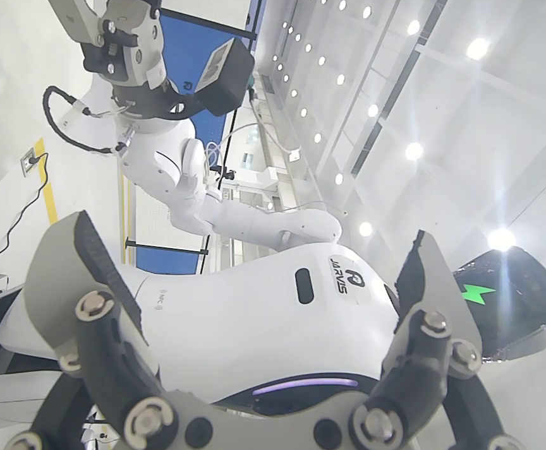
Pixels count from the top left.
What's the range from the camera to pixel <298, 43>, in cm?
roughly 817.4 centimetres
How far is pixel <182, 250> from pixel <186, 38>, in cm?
roughly 261.2 centimetres
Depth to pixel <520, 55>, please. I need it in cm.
roughly 361.0 centimetres
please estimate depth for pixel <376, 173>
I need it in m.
roughly 5.830 metres
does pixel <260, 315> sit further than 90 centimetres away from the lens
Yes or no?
no
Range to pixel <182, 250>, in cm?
roughly 420.2 centimetres
